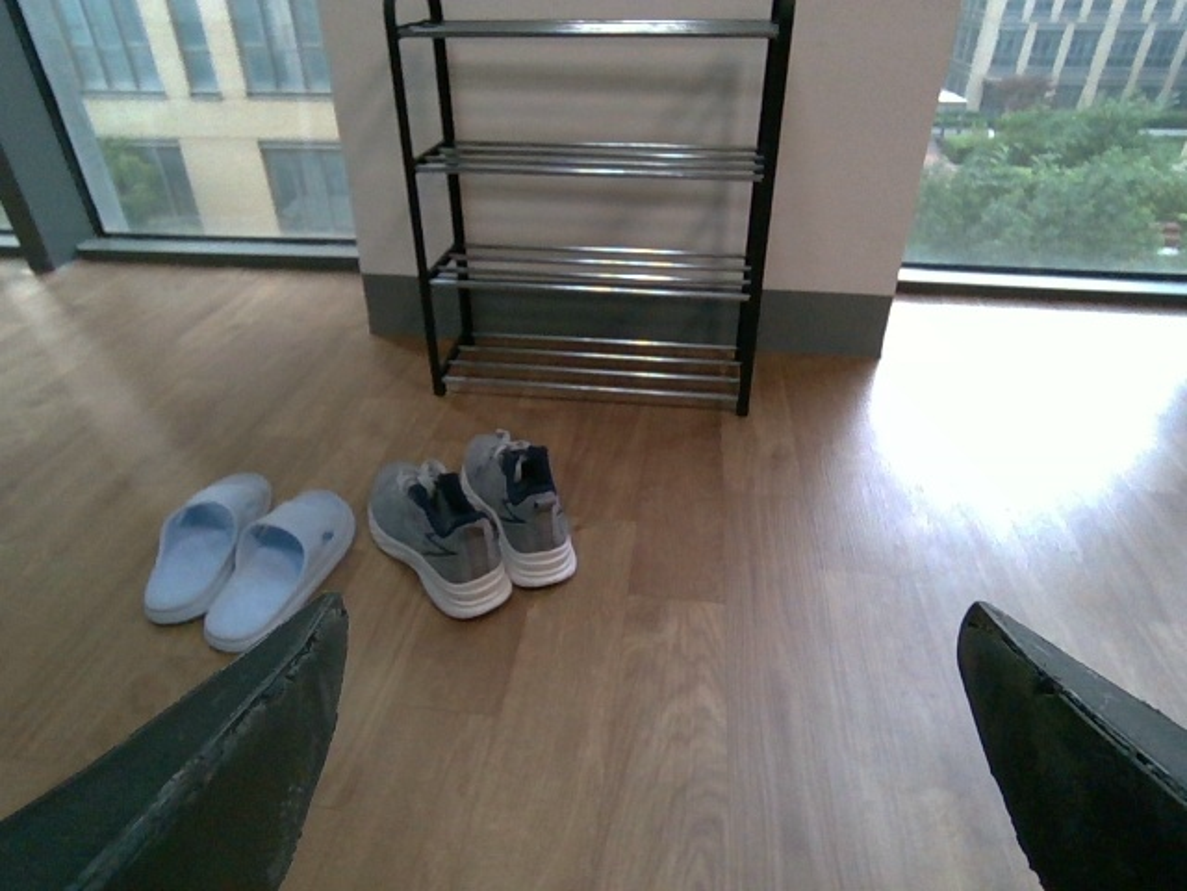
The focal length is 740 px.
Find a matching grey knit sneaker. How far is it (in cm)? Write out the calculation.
Position in the image: (505, 472)
Opposite edges: (494, 435), (538, 585)
Span in pixels = √((538 - 494)² + (585 - 435)²) = 156 px
Physical span ≈ 17.2 cm
Distance = focal length · physical span / span in pixels = 740 · 17.2 / 156 = 81.6 cm
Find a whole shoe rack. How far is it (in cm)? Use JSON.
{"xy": [485, 361], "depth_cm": 125.7}
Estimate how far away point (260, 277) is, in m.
1.611
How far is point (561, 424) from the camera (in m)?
1.109
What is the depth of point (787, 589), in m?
0.811
